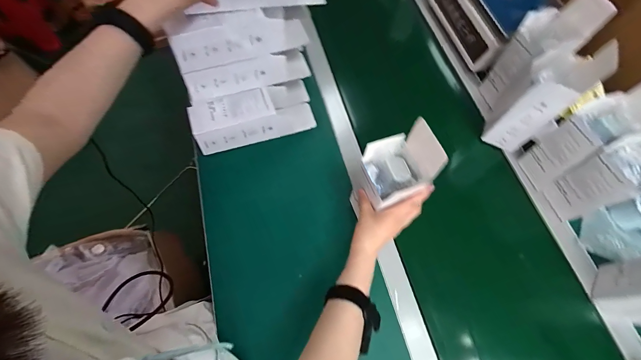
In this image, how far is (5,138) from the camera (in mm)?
272

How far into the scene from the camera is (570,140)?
1.772ft

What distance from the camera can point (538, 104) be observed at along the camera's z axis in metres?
0.55

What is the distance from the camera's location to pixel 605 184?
0.50 m

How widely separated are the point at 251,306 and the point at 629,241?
81.2 centimetres

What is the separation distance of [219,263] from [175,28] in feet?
1.73

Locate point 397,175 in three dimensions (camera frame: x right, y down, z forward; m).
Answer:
(0.117, -0.007, 0.461)

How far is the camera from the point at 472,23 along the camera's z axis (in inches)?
28.28

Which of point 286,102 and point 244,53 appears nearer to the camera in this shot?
point 244,53

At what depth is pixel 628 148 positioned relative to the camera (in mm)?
463

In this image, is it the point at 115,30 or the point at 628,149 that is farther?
the point at 628,149

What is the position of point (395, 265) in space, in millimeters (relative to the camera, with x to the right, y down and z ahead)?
(251, 287, 1024)

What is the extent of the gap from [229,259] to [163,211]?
42.0cm

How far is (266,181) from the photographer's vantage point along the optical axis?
73.2 centimetres

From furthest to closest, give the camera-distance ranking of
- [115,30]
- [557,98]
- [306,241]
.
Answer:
1. [306,241]
2. [557,98]
3. [115,30]

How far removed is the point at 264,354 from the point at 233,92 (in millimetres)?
616

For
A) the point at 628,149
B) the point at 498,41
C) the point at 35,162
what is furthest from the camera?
the point at 498,41

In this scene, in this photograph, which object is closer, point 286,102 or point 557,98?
point 557,98

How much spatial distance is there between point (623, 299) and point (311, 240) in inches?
23.59

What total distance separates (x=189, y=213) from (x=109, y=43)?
30.17 inches

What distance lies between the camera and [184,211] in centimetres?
105.5

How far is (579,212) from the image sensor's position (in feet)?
1.93

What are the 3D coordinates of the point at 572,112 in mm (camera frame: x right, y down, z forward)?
(428, -114, 517)
